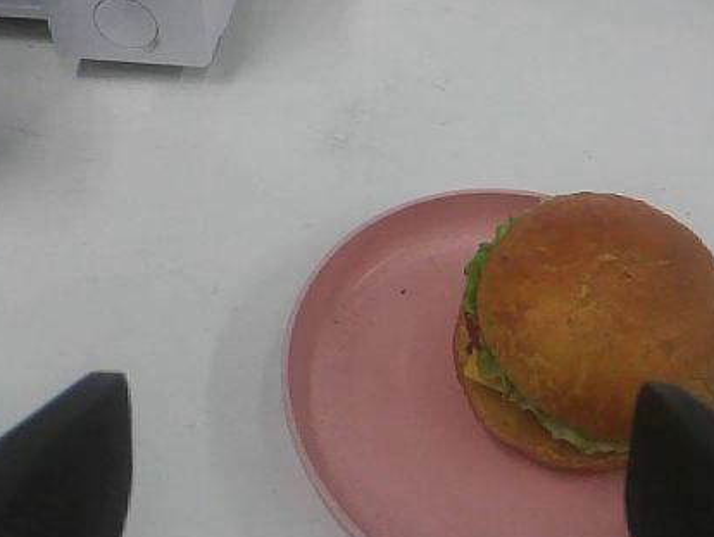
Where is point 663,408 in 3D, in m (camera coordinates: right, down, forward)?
(0.039, 0.018, 0.109)

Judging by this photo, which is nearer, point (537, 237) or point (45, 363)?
point (537, 237)

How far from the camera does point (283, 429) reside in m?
0.388

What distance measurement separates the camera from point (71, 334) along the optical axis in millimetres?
419

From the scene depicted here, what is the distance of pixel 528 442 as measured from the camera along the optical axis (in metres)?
0.354

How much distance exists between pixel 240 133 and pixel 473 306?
0.686 feet

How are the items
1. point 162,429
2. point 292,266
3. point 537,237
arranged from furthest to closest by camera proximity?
point 292,266, point 162,429, point 537,237

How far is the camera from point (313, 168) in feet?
1.599

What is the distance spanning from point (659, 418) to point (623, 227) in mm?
229

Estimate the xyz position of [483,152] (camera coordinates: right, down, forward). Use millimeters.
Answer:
(74, -67, 496)

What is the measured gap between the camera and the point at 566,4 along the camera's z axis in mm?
588

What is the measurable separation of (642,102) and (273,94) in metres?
0.228

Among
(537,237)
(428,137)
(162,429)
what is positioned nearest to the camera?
(537,237)

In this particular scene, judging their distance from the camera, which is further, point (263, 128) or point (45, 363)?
point (263, 128)

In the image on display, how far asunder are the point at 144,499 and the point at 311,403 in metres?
0.079

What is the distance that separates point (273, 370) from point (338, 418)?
42 mm

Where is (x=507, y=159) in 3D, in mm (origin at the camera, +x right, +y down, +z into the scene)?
(87, -63, 492)

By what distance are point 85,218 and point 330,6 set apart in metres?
0.231

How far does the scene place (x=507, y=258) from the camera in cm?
34.2

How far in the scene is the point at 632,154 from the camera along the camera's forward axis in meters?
0.496

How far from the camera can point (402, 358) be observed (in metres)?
0.404

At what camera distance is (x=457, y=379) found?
0.396m

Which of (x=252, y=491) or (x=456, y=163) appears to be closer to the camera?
(x=252, y=491)
